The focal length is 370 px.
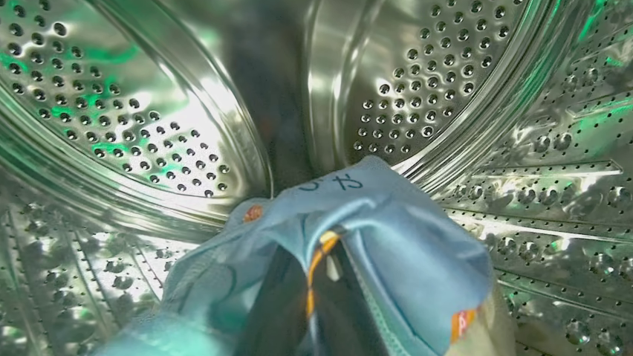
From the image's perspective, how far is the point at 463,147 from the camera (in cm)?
35.2

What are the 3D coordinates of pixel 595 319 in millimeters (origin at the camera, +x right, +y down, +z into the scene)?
(158, 80, 202)

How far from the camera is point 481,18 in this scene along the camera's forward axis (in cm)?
29.0

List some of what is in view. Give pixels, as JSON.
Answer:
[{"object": "light blue garment", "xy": [417, 258]}]

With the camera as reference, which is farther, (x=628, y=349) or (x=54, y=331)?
(x=54, y=331)

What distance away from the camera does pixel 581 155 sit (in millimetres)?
250

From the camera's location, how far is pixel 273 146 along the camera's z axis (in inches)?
13.53

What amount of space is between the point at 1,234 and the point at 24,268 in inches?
1.30

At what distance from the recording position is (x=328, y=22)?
27.1 cm

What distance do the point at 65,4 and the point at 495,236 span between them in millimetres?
377

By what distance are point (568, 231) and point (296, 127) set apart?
223 millimetres

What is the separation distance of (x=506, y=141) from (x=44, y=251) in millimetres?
397

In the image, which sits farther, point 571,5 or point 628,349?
point 571,5

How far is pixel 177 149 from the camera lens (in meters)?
0.357

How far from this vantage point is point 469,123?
1.137 feet

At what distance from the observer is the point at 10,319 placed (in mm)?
240

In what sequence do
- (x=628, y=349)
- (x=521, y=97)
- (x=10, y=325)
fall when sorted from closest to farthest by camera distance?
(x=628, y=349) < (x=10, y=325) < (x=521, y=97)

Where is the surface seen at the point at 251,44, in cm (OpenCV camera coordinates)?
(-5.1, -10.4, 28.3)
